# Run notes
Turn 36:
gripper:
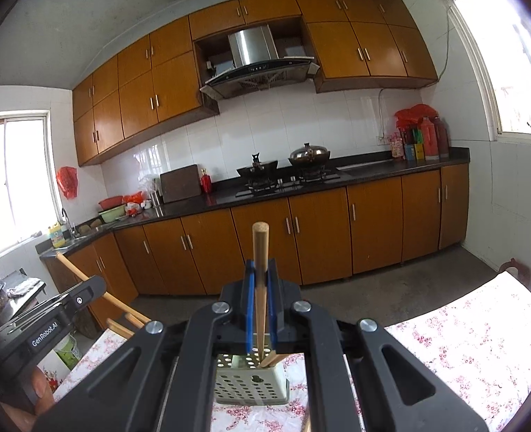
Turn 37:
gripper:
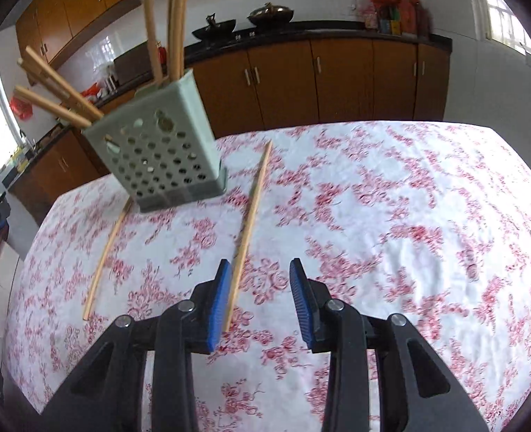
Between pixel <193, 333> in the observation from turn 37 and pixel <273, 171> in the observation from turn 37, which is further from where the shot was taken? Given pixel <273, 171> in the observation from turn 37 and pixel <193, 333> in the observation from turn 37, the farther one from the lens is pixel <273, 171> in the observation from turn 37.
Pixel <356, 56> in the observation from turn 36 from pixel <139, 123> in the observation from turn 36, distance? The distance from pixel <356, 56> in the observation from turn 36 to pixel <139, 123> in the observation from turn 36 is 1.82 metres.
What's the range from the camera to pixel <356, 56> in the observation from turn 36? The depth of pixel <356, 56> in the observation from turn 36 is 1.18 metres.
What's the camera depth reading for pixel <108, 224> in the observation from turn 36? Pixel <108, 224> in the observation from turn 36 sits 1.71 metres from the camera.
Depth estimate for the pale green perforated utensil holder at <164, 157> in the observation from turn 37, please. From the lens, the pale green perforated utensil holder at <164, 157> in the observation from turn 37 is about 0.20 metres away.
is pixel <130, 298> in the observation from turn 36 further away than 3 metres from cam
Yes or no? no
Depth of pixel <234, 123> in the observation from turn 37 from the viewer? The camera is separated from pixel <234, 123> in the observation from turn 37 by 1.33 metres.
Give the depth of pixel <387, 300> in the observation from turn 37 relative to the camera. The distance between the camera and pixel <387, 300> in the observation from turn 37 comes out to 0.14 metres.
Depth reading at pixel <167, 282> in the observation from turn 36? The scene depth at pixel <167, 282> in the observation from turn 36 is 1.63 metres.
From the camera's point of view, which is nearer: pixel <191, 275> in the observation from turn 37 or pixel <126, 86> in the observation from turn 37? Checking pixel <191, 275> in the observation from turn 37 against pixel <126, 86> in the observation from turn 37, the one with less depth is pixel <191, 275> in the observation from turn 37.
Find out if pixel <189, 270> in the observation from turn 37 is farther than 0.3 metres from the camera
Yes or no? no
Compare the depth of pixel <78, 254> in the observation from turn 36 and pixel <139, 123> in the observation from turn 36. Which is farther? Between pixel <139, 123> in the observation from turn 36 and pixel <78, 254> in the observation from turn 36, the one that lies farther from the camera is pixel <139, 123> in the observation from turn 36.
